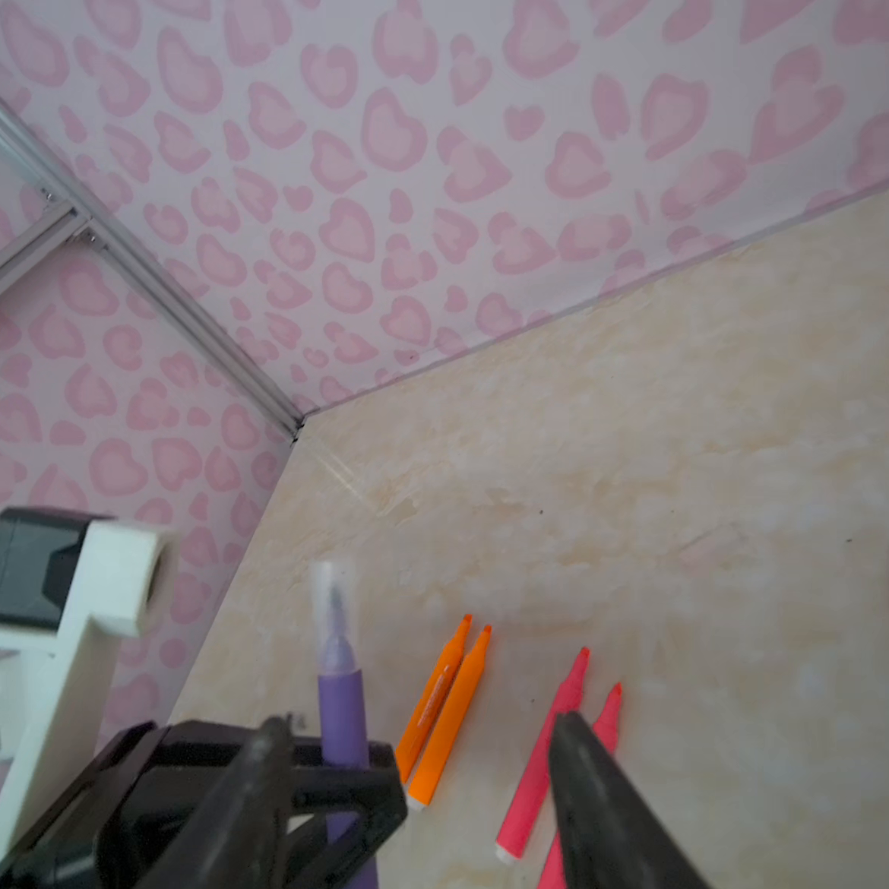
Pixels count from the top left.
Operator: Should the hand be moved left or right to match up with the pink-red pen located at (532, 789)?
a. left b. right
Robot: b
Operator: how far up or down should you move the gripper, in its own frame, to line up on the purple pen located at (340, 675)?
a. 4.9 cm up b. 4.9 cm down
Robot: b
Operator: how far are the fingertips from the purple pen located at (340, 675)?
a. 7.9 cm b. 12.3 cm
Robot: a
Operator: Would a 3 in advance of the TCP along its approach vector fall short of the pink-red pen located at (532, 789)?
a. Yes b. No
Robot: a
